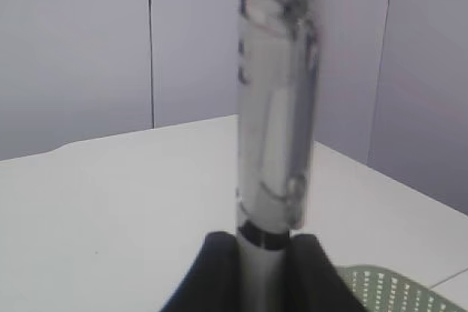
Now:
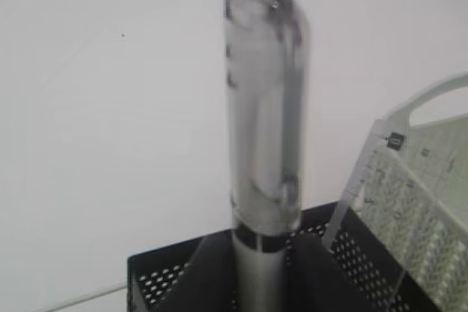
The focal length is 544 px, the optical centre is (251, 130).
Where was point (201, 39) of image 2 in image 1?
[156, 245]
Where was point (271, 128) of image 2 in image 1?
moved
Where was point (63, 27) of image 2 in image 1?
[52, 254]
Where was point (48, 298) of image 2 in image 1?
out of view
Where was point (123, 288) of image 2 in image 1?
out of view
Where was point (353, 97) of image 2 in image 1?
hidden
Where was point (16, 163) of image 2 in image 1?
out of view
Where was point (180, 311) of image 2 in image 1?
on the gripper
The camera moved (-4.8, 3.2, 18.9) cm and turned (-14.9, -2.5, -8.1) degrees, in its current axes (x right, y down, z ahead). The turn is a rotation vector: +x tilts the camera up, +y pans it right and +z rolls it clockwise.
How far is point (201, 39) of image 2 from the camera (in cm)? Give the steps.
Same point in image 1: (156, 245)
Lens distortion: small
Corrected for the turn = (156, 245) rotated by (14.9, 2.5, 8.1) degrees = (177, 90)
Parallax in y = 90 - 39 = 51 px
Pixels from centre = 90 - 130 = -40 px
Depth = (focal length · move down - pixels from centre · move ahead) / parallax = (544 · 3.2 - (-40) · 18.9) / 51 = (1740.8 - (-756)) / 51 = 2496.8 / 51 = 49.0 cm
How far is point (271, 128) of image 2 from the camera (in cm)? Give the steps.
Same point in image 1: it moved, so can't triangulate
Depth ≈ 9.5 cm
